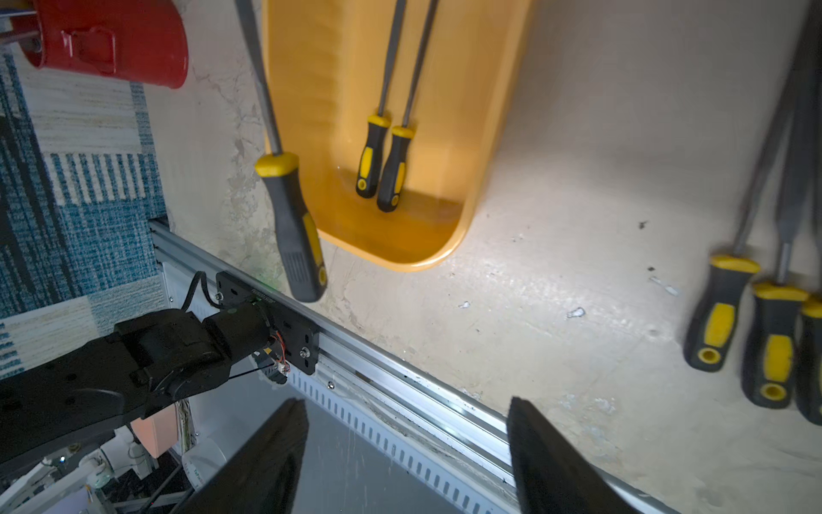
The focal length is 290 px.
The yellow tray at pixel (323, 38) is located 25 cm from the end effector's fingertips.
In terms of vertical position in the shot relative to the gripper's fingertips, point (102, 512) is further down.
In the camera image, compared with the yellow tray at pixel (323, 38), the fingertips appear lower.
